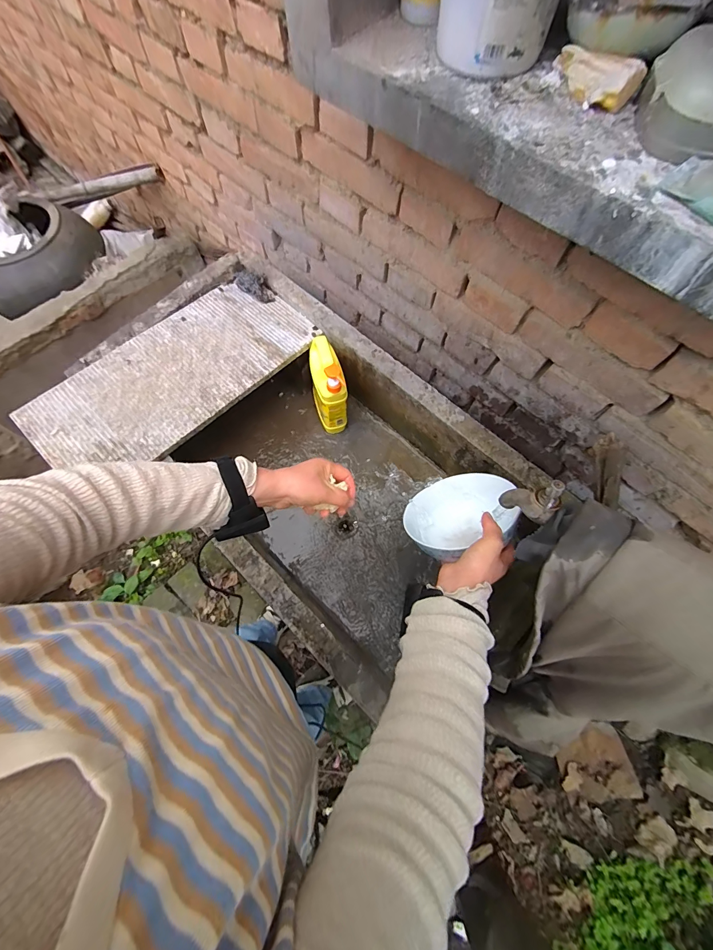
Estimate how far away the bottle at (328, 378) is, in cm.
88.4
